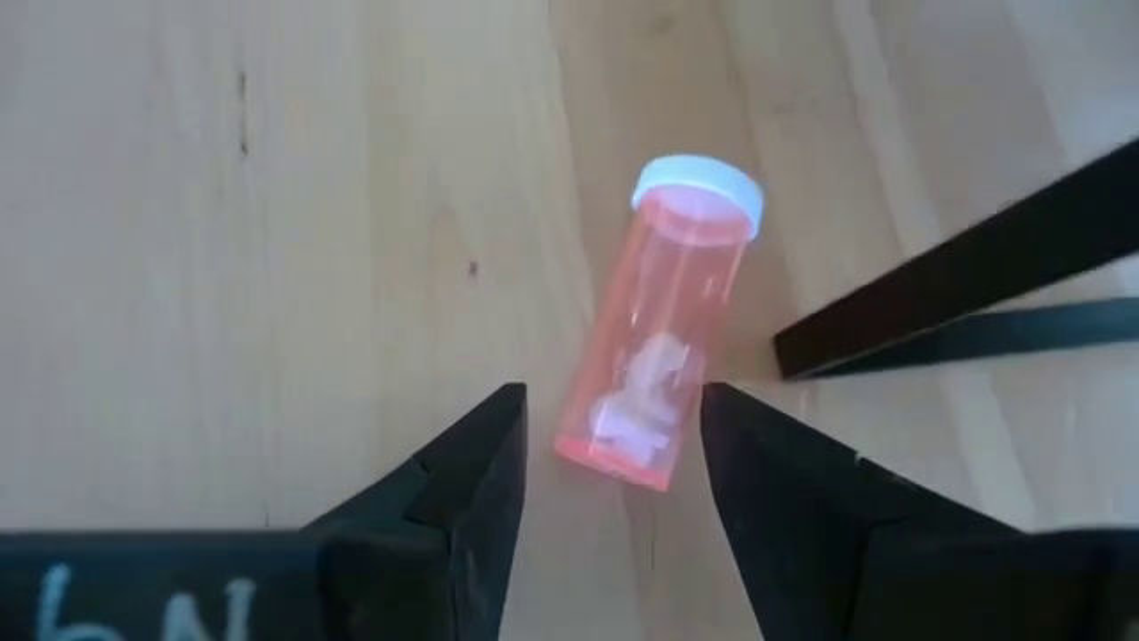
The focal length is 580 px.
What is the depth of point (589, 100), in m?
0.14
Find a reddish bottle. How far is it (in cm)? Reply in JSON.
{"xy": [650, 330], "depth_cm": 11.1}
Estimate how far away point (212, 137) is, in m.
0.12
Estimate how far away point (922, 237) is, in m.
0.14
